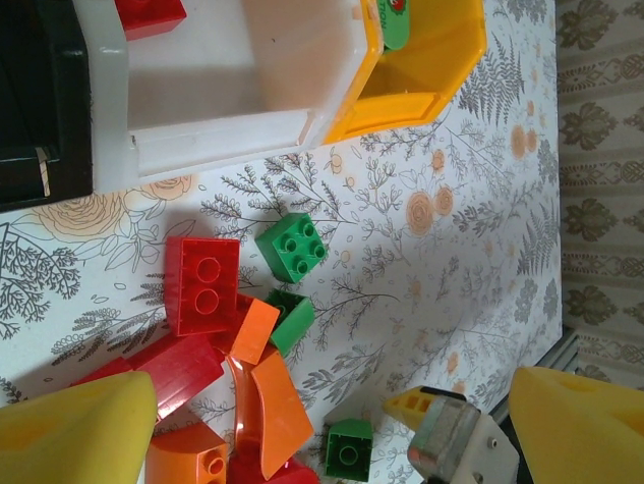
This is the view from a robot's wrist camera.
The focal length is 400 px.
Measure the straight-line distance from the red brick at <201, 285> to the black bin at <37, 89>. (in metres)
roughly 0.11 m
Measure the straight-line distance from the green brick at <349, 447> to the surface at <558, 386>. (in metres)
roughly 0.24 m
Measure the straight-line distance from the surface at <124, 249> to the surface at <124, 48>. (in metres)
roughly 0.10 m
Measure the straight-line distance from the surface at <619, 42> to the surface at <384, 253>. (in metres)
roughly 0.49 m
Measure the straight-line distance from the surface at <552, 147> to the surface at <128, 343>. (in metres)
roughly 0.58 m
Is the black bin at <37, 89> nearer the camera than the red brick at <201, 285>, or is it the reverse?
The closer one is the black bin.
